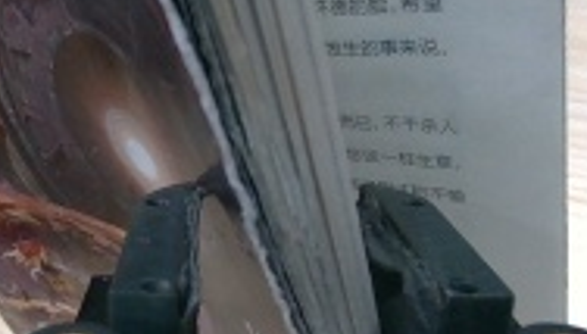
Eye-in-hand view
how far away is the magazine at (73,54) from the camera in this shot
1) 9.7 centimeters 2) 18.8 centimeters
1) 9.7 centimeters
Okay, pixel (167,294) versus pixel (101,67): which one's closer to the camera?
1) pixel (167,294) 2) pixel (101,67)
1) pixel (167,294)
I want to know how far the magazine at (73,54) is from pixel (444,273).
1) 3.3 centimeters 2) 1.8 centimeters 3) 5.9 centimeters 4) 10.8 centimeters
3) 5.9 centimeters
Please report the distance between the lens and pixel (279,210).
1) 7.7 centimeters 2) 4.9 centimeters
1) 7.7 centimeters
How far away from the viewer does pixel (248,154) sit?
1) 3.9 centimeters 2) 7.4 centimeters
2) 7.4 centimeters
